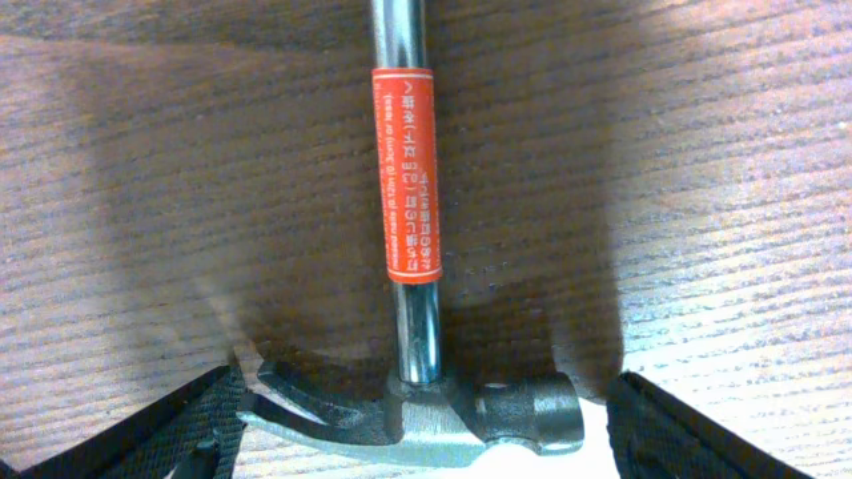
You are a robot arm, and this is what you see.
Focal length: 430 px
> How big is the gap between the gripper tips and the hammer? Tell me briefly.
The gap from the gripper tips to the hammer is around 0.013 m.
